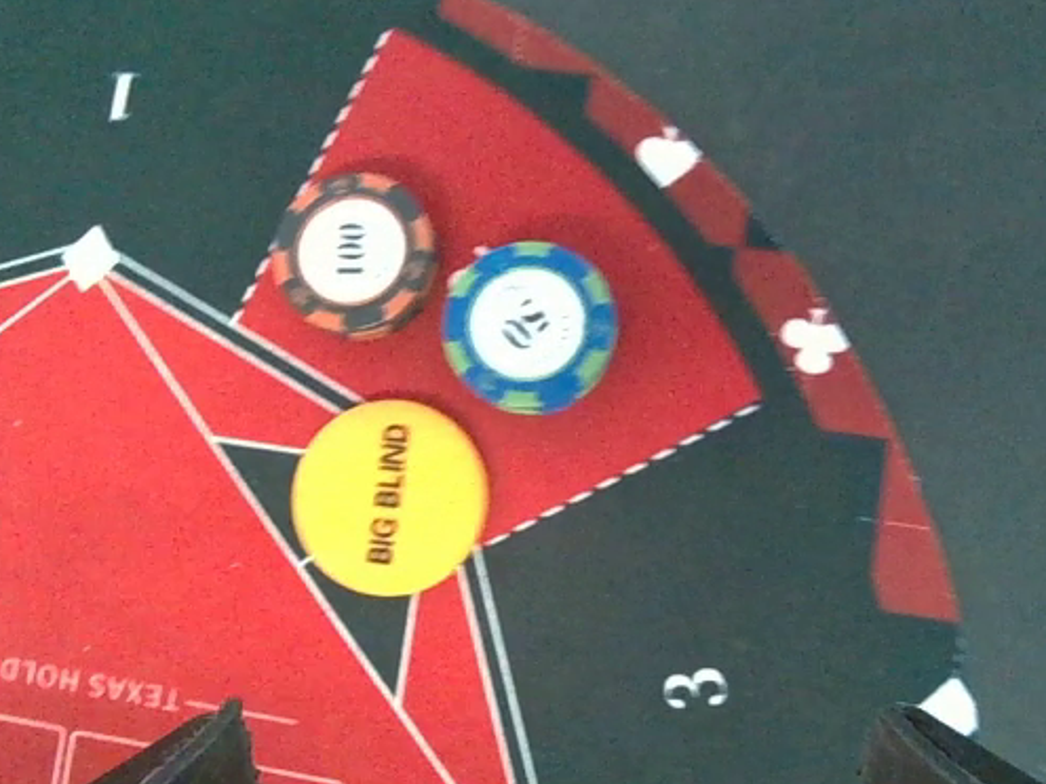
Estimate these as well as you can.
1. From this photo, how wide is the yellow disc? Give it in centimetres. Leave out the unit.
5
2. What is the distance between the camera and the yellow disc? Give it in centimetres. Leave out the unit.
20
